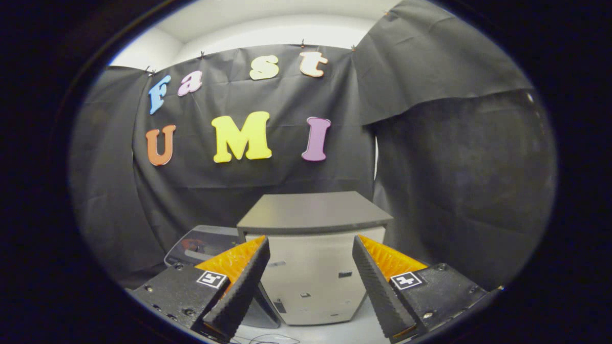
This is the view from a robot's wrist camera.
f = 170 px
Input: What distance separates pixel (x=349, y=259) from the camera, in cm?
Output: 38.0 centimetres.
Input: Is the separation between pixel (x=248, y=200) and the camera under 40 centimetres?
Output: No.
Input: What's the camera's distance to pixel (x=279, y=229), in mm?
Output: 349 millimetres.
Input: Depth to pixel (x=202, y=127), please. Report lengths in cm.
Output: 84.5 centimetres.
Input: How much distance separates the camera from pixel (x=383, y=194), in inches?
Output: 33.5 inches.
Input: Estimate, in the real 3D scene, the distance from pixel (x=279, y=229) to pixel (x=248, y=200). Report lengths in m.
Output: 0.686 metres.
